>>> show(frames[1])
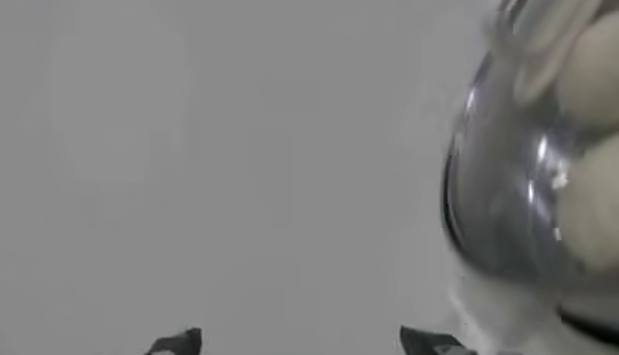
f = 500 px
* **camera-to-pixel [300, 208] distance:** 61.5 cm
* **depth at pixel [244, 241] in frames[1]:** 61.5 cm
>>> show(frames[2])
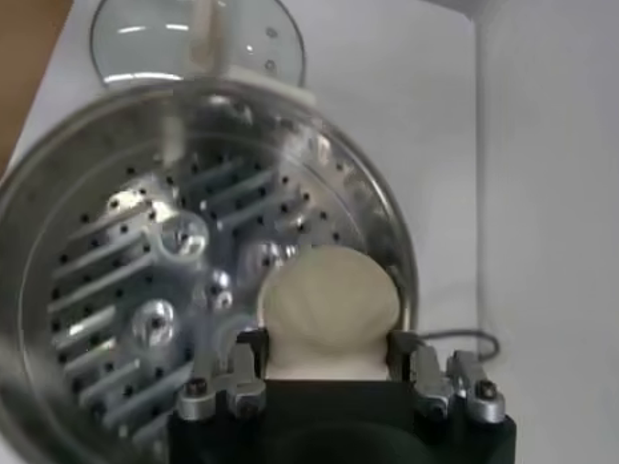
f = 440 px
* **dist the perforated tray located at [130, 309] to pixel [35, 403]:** 8.8 cm
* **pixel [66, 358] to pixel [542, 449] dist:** 44.5 cm
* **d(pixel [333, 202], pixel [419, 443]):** 26.1 cm
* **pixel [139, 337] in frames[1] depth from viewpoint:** 61.9 cm
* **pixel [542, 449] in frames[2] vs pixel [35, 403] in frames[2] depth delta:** 13.8 cm
